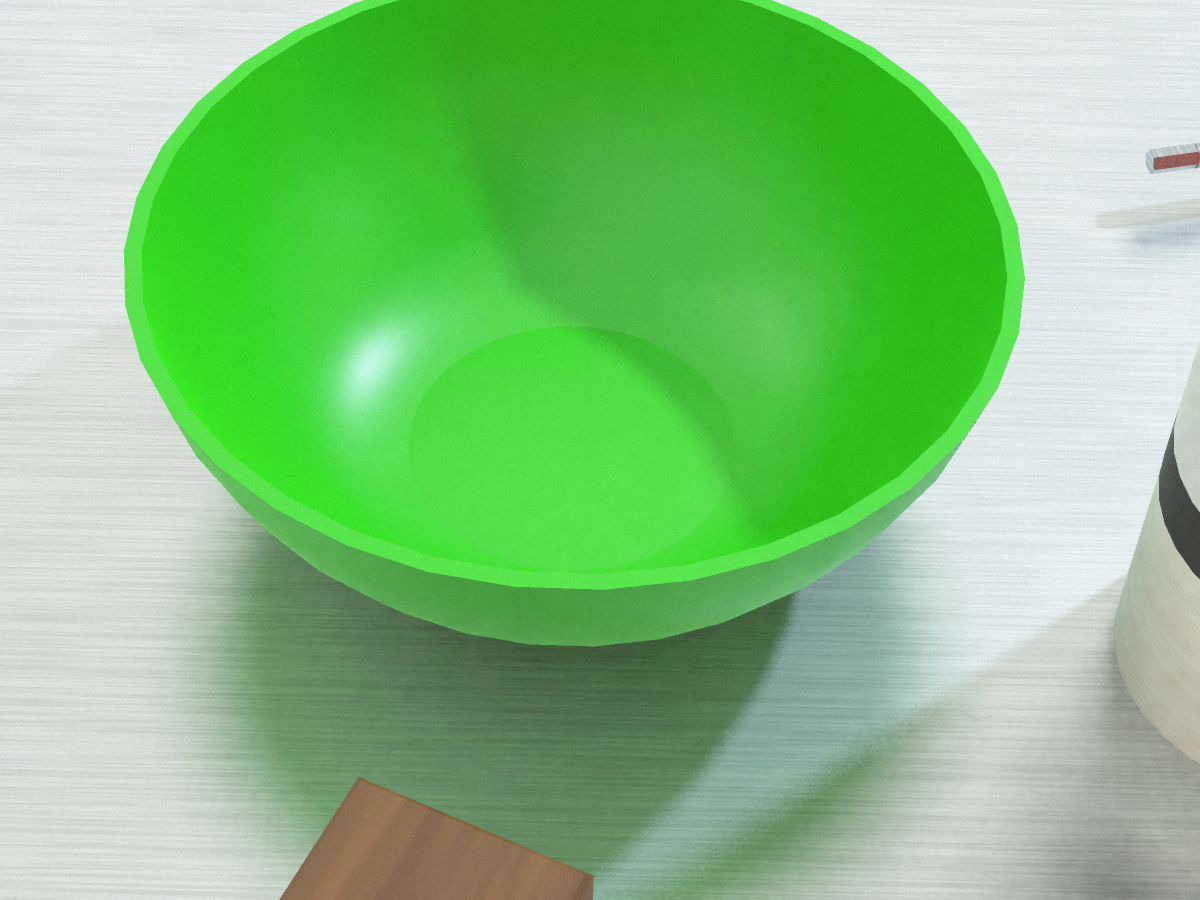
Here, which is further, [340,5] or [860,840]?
[340,5]

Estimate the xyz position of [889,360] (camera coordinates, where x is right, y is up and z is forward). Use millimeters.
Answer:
(54, 17, 421)

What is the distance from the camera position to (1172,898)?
0.372 metres

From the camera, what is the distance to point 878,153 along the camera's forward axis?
1.408 ft

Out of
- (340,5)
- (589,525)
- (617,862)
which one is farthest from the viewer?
(340,5)

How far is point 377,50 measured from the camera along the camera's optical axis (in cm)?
43.7

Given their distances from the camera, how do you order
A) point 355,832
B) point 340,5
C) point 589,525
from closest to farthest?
1. point 355,832
2. point 589,525
3. point 340,5

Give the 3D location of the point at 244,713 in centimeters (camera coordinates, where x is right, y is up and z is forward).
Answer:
(-6.2, -4.6, 39.3)

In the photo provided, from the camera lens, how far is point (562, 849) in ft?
1.233

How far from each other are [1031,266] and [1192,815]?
13.4cm

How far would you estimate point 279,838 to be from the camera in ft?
1.234

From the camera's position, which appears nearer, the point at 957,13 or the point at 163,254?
the point at 163,254

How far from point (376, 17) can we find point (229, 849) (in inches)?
6.33

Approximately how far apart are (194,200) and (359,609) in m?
0.080

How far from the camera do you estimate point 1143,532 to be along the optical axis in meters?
0.389

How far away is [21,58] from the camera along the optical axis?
509 millimetres

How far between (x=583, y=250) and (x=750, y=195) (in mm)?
36

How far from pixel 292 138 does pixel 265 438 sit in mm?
62

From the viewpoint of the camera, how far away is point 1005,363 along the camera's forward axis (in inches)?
14.67

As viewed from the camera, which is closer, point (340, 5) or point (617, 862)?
point (617, 862)

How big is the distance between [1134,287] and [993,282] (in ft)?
0.282

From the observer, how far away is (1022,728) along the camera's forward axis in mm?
394

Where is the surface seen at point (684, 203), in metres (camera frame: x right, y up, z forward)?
(0.017, 0.049, 0.453)
